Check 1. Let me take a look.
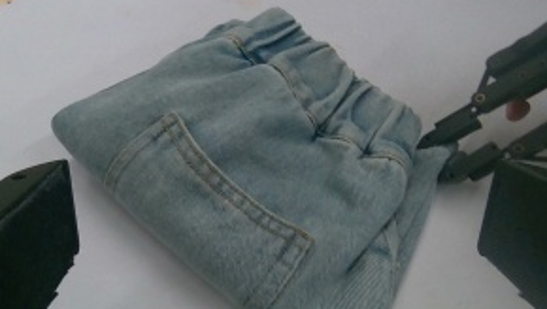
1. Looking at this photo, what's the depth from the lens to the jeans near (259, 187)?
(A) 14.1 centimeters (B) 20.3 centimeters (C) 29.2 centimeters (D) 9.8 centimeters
B
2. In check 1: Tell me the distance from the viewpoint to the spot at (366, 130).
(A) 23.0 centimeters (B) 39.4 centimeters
A
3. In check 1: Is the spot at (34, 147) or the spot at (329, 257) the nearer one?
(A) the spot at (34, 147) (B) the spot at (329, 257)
B
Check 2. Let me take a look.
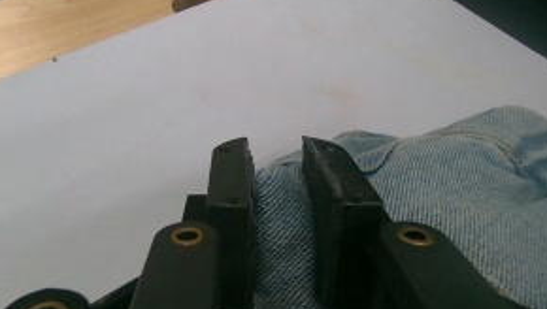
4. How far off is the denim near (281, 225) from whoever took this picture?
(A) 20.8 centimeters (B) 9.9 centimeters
B
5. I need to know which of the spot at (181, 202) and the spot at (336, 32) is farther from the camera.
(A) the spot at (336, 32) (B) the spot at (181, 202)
A
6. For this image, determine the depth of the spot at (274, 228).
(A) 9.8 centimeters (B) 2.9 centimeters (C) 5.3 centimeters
A
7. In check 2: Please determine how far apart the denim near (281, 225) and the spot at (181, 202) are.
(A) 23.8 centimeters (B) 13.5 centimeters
B
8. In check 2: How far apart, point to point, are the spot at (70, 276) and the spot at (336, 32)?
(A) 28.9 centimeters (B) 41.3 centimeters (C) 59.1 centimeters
A
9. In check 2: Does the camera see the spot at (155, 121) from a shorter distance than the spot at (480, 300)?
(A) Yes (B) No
B
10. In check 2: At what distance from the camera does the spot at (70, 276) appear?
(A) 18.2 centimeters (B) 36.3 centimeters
A
